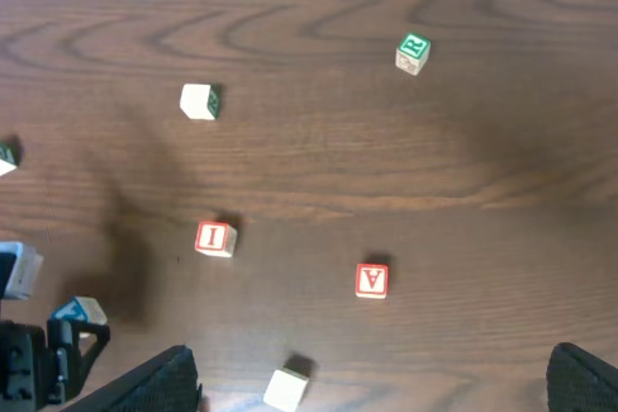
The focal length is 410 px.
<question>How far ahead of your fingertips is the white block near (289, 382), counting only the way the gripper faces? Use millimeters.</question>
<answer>Still 218 mm.</answer>
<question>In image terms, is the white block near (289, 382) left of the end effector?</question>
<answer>yes</answer>
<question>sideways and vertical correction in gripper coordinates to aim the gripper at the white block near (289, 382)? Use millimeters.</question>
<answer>Move 73 mm left and 222 mm down.</answer>
